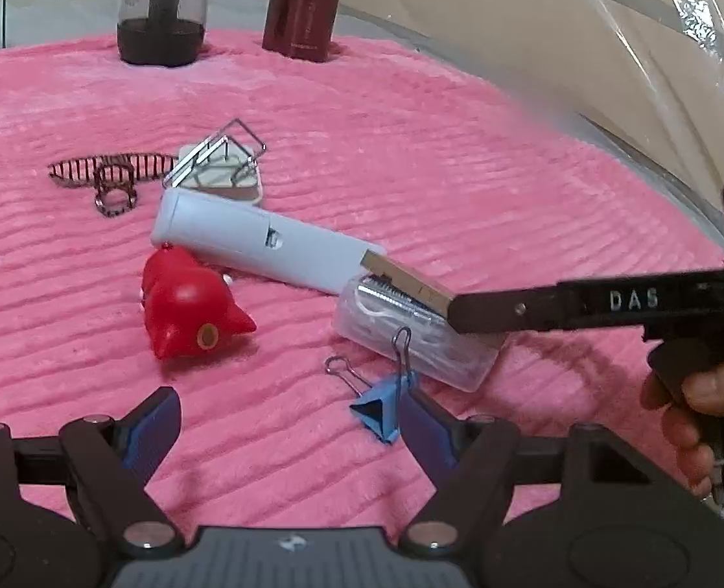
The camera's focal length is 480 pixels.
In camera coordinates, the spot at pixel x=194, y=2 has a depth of 55.0 cm.
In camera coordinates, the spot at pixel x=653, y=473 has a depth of 7.4 cm.
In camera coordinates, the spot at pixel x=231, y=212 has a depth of 26.3 cm.
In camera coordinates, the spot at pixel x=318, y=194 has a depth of 37.7 cm.
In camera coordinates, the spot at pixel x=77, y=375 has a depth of 19.7 cm.
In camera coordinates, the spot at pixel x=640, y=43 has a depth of 82.8 cm.
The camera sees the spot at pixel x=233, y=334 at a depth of 22.5 cm.
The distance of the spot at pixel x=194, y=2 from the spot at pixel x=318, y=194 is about 40.9 cm.
